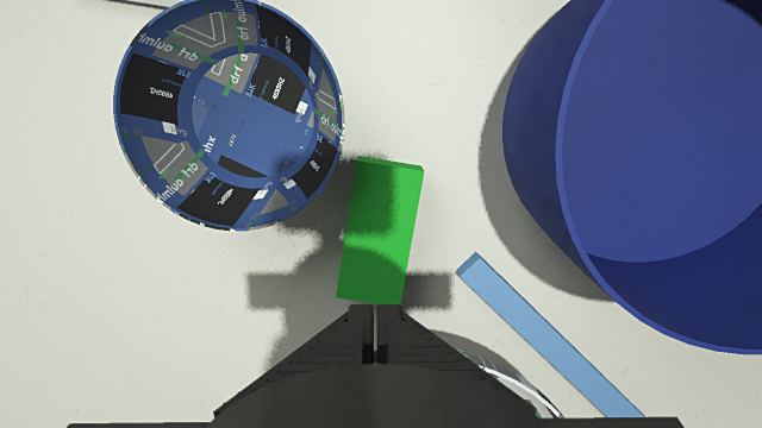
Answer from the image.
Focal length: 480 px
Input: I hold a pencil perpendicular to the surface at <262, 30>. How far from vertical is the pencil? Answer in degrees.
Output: 63
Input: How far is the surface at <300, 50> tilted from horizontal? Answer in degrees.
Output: 64
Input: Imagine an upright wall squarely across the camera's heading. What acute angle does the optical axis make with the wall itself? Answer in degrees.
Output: 13
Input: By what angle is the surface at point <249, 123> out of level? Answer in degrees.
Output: 0
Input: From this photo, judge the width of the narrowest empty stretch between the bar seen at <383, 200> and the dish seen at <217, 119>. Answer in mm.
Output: 13
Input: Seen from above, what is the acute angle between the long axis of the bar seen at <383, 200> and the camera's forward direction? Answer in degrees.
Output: 5
